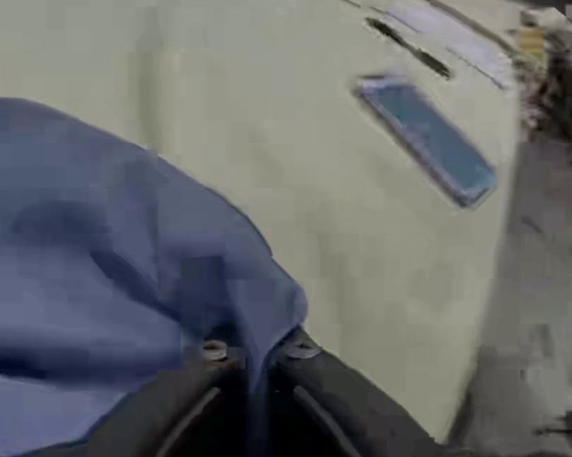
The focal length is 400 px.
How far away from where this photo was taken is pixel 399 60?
0.417m

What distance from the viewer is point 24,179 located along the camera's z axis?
0.127 meters

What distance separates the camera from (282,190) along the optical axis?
0.242m

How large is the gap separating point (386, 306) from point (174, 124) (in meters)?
0.168

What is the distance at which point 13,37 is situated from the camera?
9.09 inches

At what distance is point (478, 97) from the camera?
433 mm

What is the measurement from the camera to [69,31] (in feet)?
0.846

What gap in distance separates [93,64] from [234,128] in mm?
113

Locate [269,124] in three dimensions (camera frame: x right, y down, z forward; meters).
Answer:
(-0.011, -0.072, 0.273)

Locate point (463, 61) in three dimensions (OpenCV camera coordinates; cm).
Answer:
(25.0, -21.7, 48.9)

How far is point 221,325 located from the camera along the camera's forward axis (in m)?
0.126

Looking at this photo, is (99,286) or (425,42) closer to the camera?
(99,286)

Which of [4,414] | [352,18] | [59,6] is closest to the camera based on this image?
[4,414]

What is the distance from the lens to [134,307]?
0.412ft

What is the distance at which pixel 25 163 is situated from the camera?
129mm

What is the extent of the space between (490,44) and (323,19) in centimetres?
38.2

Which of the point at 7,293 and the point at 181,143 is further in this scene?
the point at 181,143

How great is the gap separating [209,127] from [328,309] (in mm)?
135

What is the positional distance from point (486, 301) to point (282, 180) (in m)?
0.160

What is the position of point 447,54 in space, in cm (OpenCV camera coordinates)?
(22.4, -22.4, 48.3)

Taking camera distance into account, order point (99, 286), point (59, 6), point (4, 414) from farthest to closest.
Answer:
point (59, 6) > point (99, 286) > point (4, 414)

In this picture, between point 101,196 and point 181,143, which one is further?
point 181,143
